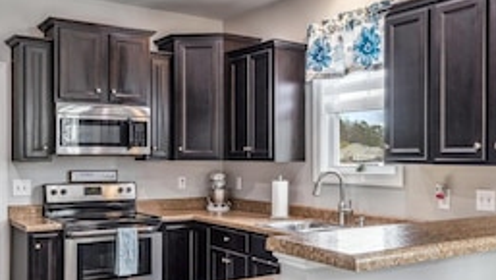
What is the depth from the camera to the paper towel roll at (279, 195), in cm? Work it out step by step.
Edge pixels: (280, 176), (279, 219)
True size across the view ≈ 33.9 cm
Apparent size = √((280 − 279)² + (219 − 176)²) = 43 px
Focal length ≈ 600 px
Depth = focal length × true size / apparent size = 600 × 33.9 / 43 = 473.0 cm
